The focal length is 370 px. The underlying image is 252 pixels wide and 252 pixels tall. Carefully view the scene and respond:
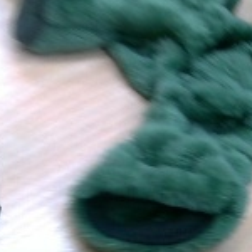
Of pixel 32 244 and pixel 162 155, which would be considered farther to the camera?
pixel 162 155

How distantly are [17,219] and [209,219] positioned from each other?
0.076 metres

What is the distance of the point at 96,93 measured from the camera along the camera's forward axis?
0.656 feet

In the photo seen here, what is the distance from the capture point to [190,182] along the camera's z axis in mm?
145

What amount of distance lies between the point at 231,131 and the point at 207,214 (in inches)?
2.22

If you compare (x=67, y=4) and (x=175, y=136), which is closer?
(x=175, y=136)

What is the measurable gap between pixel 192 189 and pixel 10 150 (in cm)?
8.0

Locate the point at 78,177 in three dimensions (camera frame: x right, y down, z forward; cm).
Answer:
(-2.1, 2.3, 16.0)

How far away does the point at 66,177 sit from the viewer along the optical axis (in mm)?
159

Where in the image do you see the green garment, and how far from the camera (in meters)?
(202, 113), 0.191 meters

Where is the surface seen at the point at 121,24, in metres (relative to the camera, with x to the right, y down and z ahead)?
(-0.003, -0.061, 0.222)

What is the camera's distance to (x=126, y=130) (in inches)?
7.35

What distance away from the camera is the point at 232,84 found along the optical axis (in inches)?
8.03

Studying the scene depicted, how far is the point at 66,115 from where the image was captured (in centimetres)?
18.4

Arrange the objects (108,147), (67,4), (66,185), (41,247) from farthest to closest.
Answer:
1. (67,4)
2. (108,147)
3. (66,185)
4. (41,247)

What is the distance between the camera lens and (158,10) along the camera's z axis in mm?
220

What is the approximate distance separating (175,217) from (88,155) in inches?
1.94

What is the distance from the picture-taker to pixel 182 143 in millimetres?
160
